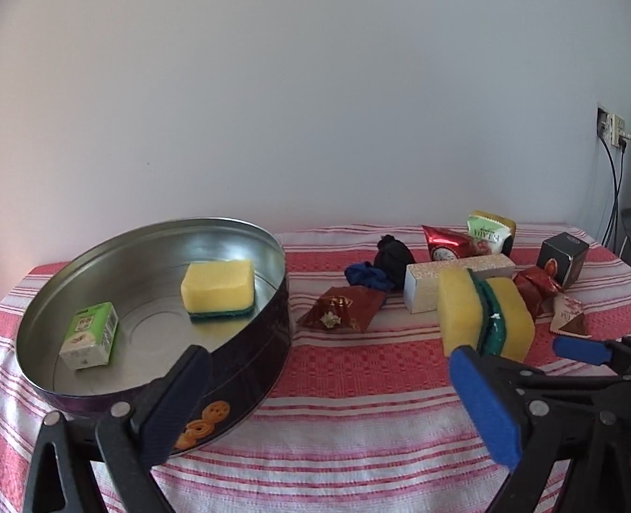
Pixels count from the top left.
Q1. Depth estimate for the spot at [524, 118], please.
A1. ~37.1 centimeters.

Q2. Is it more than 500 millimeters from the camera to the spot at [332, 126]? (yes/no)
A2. No.

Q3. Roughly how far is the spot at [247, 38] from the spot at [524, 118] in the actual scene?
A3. ~47.3 centimeters.

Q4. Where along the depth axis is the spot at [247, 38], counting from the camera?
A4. ~29.5 centimeters.

